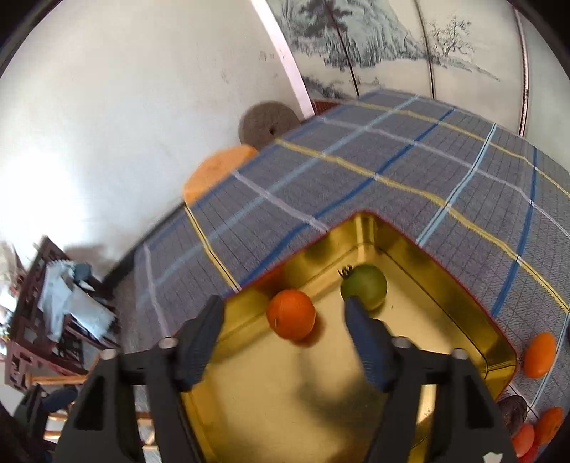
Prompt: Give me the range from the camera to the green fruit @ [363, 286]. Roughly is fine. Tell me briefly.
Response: 6 inches.

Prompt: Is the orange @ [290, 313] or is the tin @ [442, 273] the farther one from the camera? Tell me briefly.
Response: the orange

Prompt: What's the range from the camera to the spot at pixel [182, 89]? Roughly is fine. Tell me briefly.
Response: 41 inches, roughly.

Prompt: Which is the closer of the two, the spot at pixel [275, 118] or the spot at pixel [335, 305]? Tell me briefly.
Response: the spot at pixel [335, 305]

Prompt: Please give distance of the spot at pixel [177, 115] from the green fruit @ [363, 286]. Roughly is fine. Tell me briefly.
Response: Estimated: 59 inches.

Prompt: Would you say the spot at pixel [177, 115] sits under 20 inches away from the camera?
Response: no

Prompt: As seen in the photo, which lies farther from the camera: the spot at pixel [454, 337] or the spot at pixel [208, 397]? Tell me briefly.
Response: That would be the spot at pixel [208, 397].

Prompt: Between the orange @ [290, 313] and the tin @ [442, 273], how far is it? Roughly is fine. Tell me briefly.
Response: ~4 inches

